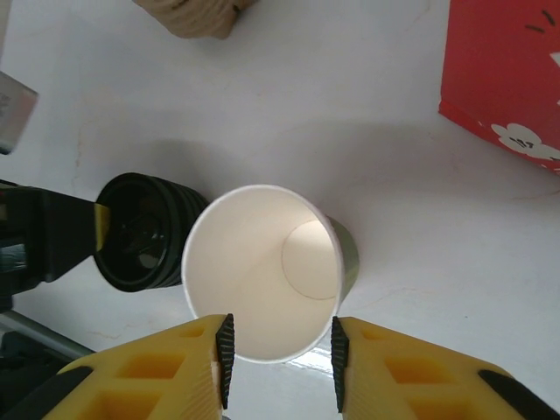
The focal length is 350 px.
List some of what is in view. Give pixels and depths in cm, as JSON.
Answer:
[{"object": "red bag", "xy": [503, 70], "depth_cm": 13.5}]

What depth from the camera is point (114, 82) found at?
380 mm

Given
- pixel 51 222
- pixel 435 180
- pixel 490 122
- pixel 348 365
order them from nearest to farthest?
pixel 348 365 < pixel 490 122 < pixel 51 222 < pixel 435 180

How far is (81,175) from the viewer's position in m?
0.39

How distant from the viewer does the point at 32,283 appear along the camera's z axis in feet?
0.70

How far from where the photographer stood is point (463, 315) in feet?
0.74

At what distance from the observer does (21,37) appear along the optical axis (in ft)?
1.52

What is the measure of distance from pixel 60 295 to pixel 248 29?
0.35 metres

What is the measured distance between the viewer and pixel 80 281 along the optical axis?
37.8 centimetres

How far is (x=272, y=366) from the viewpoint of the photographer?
0.912 feet

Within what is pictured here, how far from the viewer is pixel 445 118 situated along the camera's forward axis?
239 millimetres

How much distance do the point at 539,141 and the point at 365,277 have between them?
0.14m

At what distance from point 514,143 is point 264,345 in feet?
0.56

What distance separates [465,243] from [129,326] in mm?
313

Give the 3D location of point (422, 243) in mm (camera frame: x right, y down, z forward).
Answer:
(100, 24, 239)

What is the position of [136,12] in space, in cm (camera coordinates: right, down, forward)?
(-15.7, -21.7, 37.5)

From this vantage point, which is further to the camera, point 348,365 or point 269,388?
point 269,388

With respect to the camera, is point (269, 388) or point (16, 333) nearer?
point (269, 388)
